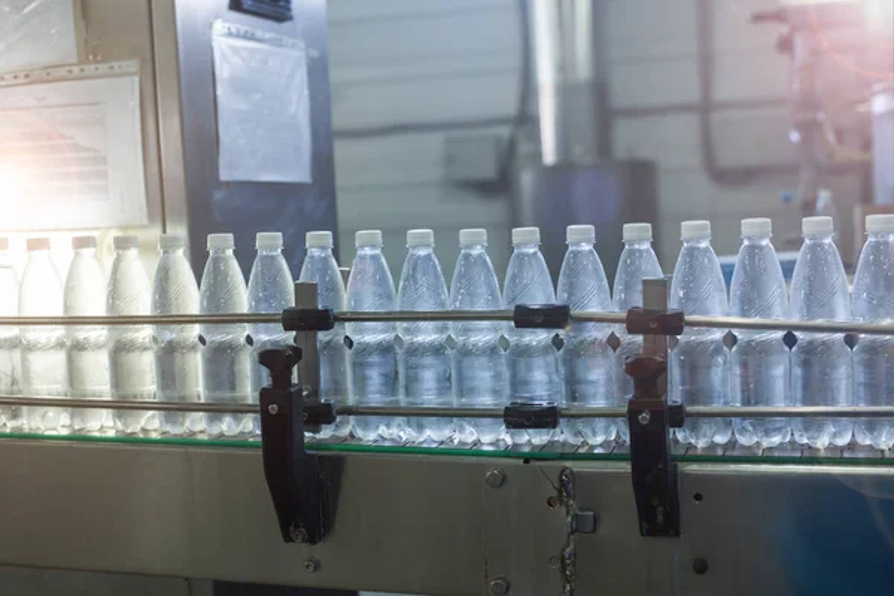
Relative to the camera, the clear plastic bottle located at 820,347 sits at a depth of 146 cm.
The z-distance from the camera to the dark metal bracket located at 289,423 is 145 cm.
Between the surface at 446,458 and the surface at 298,14, the one that lies farther from the camera is the surface at 298,14.
The camera's distance to the metal clamp located at 654,416 comes out to 135 cm.
